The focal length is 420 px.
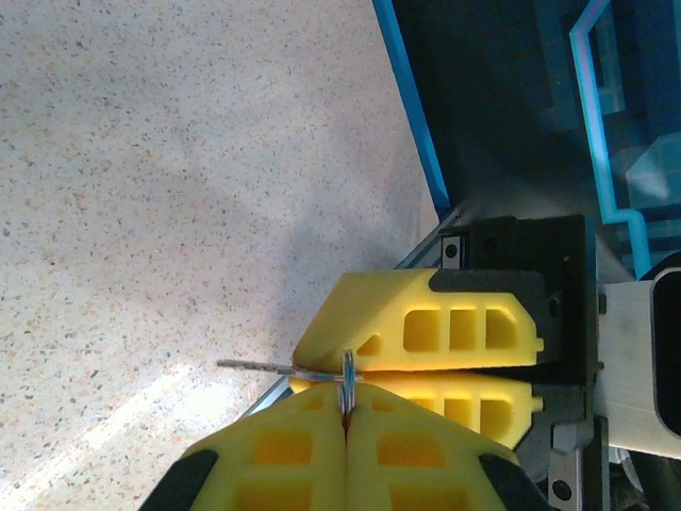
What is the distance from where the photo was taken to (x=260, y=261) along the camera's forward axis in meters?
0.360

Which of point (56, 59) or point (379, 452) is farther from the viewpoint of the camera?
point (56, 59)

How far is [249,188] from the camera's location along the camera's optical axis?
0.357 meters

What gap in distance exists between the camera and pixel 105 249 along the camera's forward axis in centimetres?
26.6

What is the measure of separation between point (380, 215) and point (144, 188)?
28.3 centimetres

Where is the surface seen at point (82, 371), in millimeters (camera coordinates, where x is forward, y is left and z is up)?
(250, 157, -71)

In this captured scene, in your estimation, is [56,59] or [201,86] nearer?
[56,59]

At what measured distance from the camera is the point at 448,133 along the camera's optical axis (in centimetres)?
62.3

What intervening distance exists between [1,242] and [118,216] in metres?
0.065

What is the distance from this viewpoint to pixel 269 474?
5.8 cm

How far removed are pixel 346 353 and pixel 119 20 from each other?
1.009 ft

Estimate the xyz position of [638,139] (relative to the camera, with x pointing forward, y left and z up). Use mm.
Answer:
(495, -361, 139)

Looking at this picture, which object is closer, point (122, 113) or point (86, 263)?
point (86, 263)

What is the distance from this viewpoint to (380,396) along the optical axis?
0.269 ft

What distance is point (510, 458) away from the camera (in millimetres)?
61

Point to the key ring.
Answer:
(346,373)

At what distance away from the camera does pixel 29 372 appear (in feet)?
0.756

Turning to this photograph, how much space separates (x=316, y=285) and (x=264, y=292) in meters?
0.065
